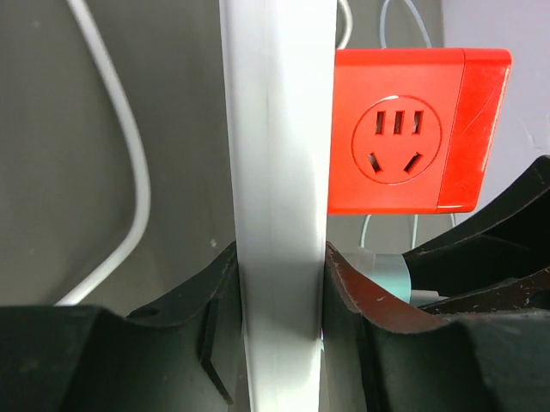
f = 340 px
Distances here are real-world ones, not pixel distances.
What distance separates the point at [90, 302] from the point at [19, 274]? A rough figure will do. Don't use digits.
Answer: Thirty-seven millimetres.
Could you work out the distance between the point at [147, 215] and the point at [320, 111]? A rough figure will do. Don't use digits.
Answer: One hundred thirty-six millimetres.
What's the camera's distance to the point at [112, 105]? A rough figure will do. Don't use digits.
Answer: One hundred ninety-one millimetres.
